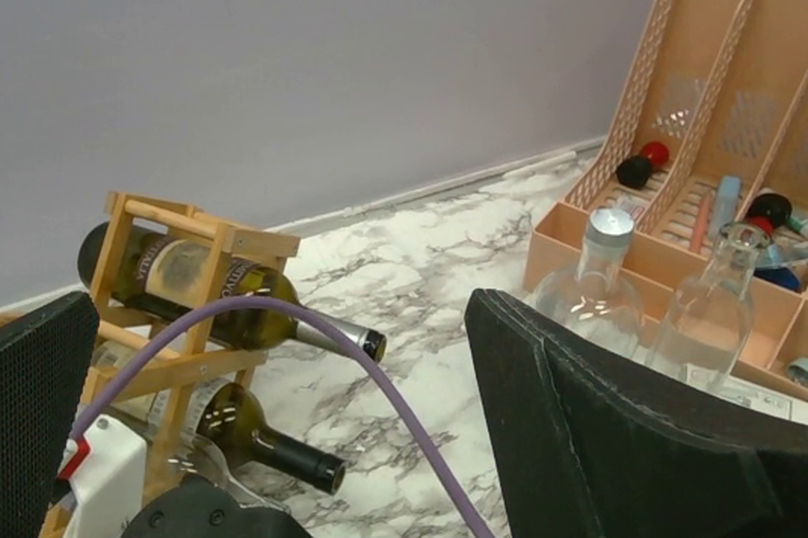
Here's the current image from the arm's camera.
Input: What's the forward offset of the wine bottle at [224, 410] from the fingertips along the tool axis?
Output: 5.8 inches ahead.
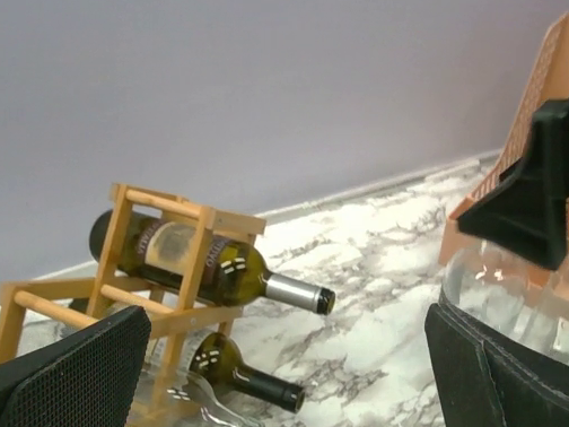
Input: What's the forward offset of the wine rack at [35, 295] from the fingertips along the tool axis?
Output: 6.4 inches ahead.
